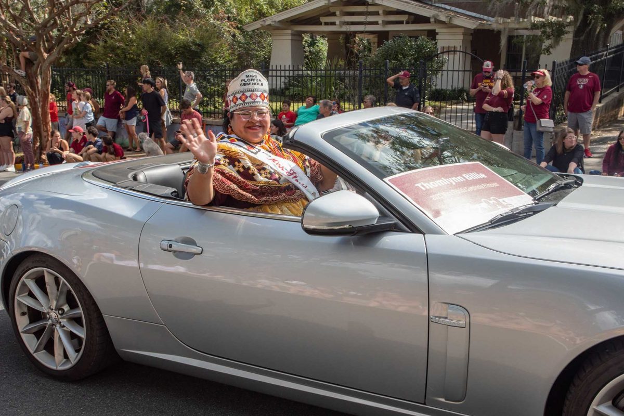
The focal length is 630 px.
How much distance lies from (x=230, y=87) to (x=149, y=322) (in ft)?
4.66

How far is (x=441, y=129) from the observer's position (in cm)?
342

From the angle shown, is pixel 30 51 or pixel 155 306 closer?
pixel 155 306

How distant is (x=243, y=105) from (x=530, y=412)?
2175mm

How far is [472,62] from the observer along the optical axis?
24516 mm

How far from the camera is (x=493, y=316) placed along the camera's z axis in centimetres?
230

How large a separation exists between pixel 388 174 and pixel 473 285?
0.65m

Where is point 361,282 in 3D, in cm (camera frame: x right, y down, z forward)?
(20, 30, 255)

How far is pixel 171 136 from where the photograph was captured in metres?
15.4

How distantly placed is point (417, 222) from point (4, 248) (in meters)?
2.46

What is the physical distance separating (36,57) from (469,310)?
14489mm

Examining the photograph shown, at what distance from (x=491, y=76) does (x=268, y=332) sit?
9327 millimetres

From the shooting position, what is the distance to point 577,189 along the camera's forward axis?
3244mm

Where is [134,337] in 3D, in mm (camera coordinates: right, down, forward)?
(-918, 670, 3270)

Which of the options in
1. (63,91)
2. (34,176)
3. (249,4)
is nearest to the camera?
(34,176)

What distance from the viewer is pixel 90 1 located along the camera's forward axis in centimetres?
1347

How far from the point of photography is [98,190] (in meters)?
3.54

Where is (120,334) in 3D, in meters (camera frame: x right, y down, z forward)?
(-1.01, 0.67, 3.32)

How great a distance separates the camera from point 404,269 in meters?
2.49

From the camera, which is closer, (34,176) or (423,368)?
(423,368)

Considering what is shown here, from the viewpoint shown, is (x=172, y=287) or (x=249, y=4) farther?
(x=249, y=4)

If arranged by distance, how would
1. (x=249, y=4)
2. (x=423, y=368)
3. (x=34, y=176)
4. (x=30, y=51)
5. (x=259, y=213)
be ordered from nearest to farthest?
(x=423, y=368), (x=259, y=213), (x=34, y=176), (x=30, y=51), (x=249, y=4)

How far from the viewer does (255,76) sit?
3666 mm
